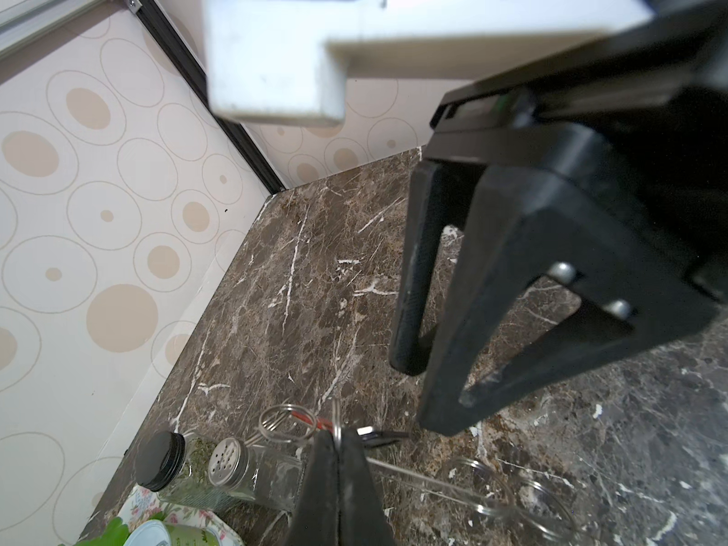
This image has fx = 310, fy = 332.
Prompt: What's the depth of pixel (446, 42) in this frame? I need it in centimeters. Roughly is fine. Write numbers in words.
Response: Seven centimetres

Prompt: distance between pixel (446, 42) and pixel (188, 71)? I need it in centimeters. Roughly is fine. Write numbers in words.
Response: Seventy-one centimetres

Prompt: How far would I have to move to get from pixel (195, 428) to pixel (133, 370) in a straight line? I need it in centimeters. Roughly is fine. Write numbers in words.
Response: Nineteen centimetres

